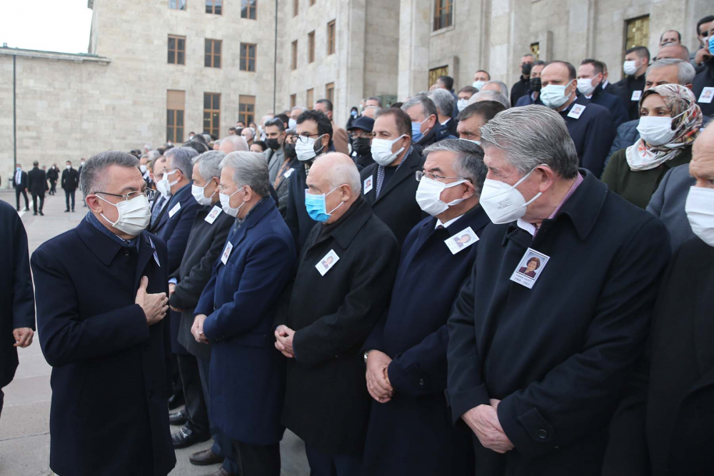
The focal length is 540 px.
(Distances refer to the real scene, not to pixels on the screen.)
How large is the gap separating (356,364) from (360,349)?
0.13m

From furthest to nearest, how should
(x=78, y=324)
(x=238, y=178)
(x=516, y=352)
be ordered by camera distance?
(x=238, y=178)
(x=78, y=324)
(x=516, y=352)

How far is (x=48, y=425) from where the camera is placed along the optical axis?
4754 mm

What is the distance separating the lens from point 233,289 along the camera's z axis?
12.0 ft

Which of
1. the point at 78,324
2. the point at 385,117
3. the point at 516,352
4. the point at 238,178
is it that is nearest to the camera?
the point at 516,352

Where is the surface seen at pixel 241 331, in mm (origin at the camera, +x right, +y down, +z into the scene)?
(-746, 605, 3498)

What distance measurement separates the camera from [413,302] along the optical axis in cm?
293

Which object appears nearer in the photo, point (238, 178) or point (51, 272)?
point (51, 272)

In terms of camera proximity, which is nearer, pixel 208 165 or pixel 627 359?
pixel 627 359

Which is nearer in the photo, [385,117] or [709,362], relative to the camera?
[709,362]

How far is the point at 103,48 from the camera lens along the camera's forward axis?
34.0 metres

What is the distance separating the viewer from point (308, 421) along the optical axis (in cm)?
324

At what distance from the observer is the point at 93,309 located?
288 cm

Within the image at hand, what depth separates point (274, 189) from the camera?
5.89 m

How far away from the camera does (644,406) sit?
6.72ft

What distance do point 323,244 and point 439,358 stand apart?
1.10m

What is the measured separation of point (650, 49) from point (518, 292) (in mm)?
12280

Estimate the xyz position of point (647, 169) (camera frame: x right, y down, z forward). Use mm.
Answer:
(1767, -416, 3285)

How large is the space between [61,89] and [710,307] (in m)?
39.2

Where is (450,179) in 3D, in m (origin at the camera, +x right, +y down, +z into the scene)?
(0.53, -0.33, 3.03)

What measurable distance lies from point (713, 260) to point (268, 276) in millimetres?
2461

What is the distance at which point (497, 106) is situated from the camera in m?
4.54

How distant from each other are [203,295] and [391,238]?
1.58 metres
